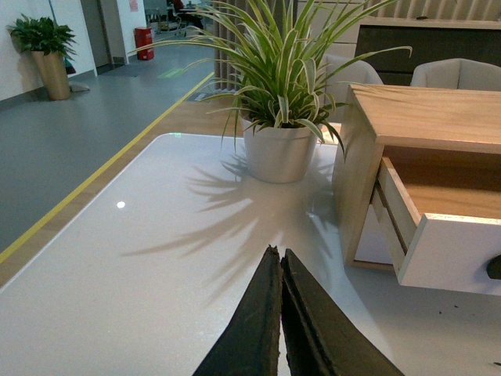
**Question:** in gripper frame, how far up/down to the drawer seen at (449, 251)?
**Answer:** Down 10.1 cm

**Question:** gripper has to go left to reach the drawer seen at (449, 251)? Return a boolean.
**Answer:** False

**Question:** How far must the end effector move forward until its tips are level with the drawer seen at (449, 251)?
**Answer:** 12.0 cm

